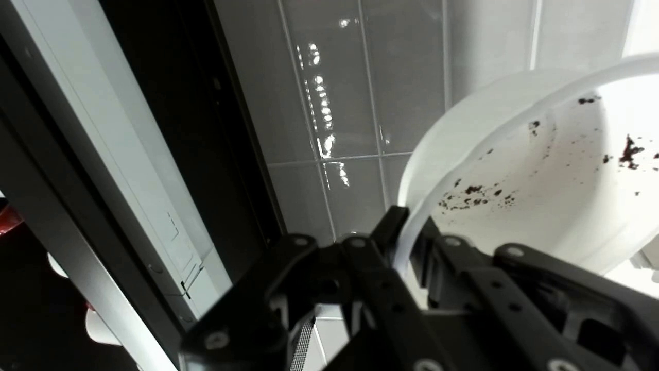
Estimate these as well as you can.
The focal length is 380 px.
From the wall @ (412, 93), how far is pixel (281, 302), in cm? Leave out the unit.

46.6

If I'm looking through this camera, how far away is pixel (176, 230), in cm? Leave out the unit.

39.5

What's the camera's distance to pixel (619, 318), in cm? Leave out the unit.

9.7

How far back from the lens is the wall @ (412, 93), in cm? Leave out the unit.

52.6

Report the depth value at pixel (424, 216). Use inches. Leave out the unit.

5.5

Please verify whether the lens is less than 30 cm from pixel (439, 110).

No

